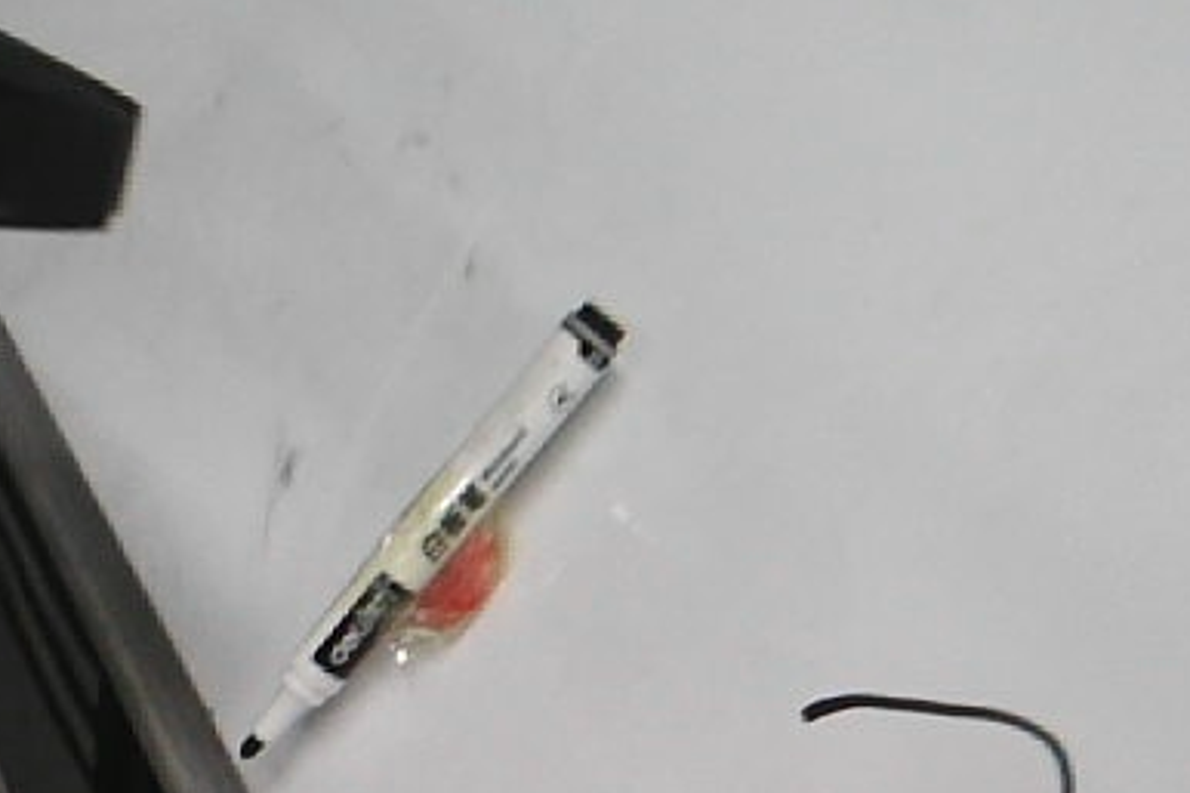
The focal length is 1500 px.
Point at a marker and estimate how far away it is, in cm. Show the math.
Pixel: (574, 362)
Endpoints: (242, 753), (610, 317)
Apparent span = √((610 − 242)² + (753 − 317)²) = 571 px
Real span ≈ 13.7 cm
Depth = focal length × real span ÷ apparent span = 1500 × 13.7 ÷ 571 = 36.0 cm
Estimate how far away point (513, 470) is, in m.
0.360
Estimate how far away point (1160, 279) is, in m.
0.307
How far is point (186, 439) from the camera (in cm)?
44.6
